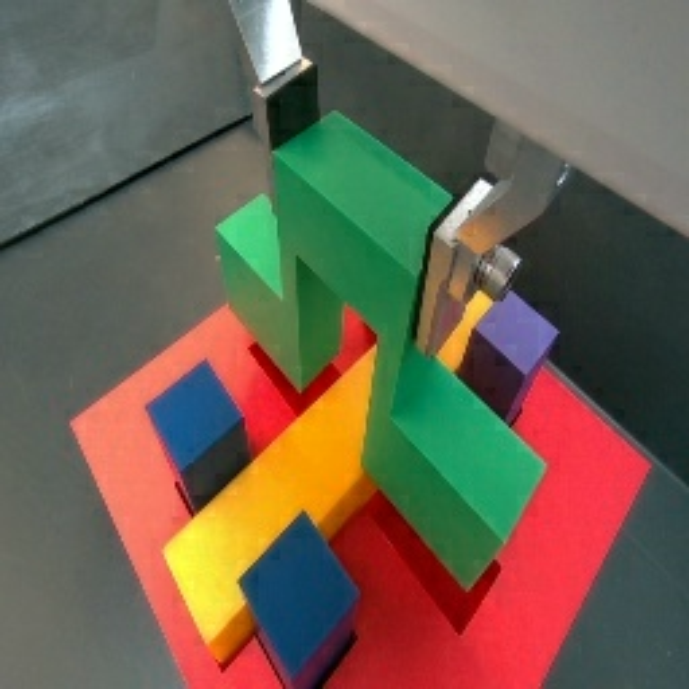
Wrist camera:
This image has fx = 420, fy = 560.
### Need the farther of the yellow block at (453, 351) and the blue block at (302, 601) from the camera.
yellow block

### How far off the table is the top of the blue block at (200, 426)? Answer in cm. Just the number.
11

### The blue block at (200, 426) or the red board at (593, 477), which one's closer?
blue block

